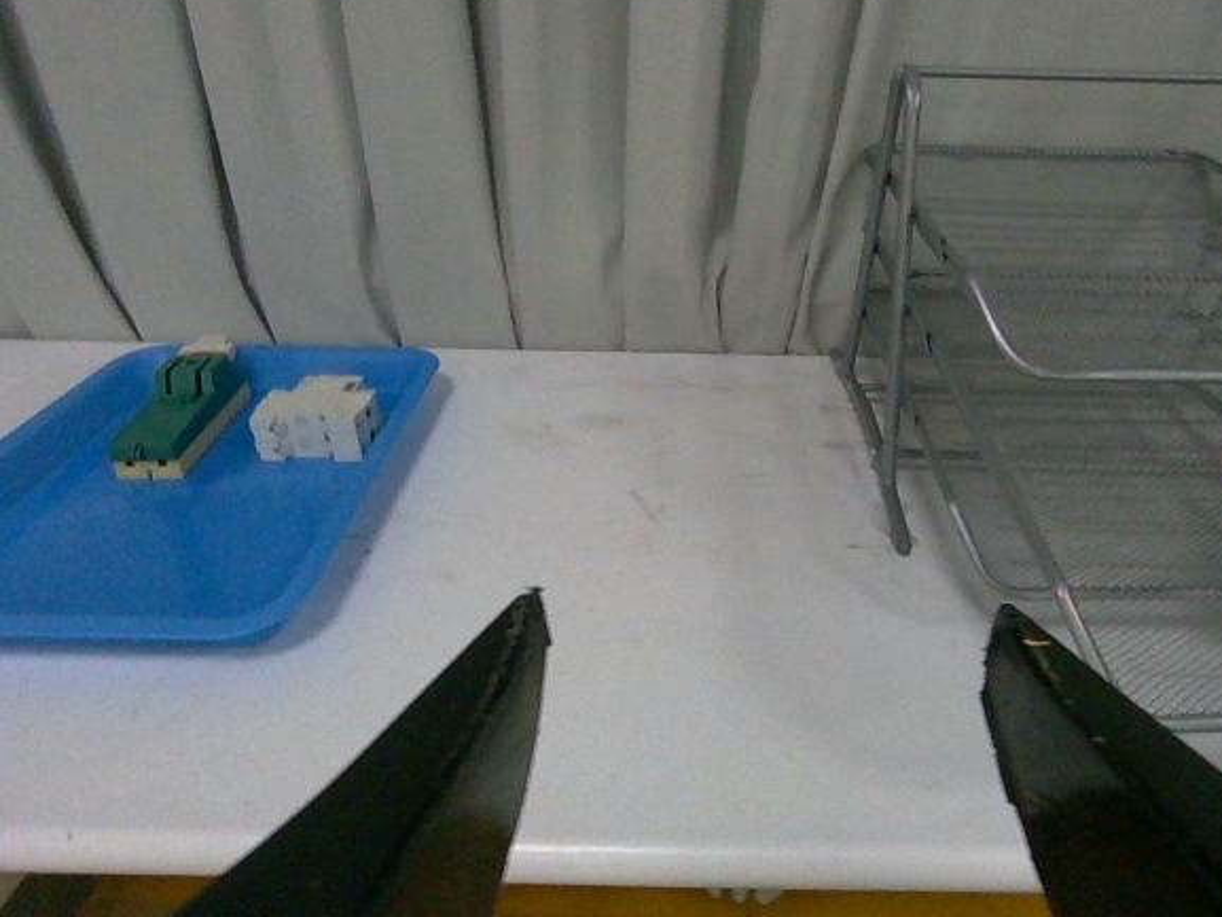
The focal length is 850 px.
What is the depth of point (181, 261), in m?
0.699
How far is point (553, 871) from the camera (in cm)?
34.8
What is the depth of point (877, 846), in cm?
35.5
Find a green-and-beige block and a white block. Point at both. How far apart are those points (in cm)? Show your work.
Green-and-beige block: at (176, 416), depth ≈ 59.6 cm
White block: at (314, 420), depth ≈ 58.1 cm
Offset across the image ≈ 10.6 cm
Depth offset = 59.6 - 58.1 = 1.5 cm
Total distance = √(offset across the image² + depth offset²) = √(10.6² + 1.5²) = 10.7 cm
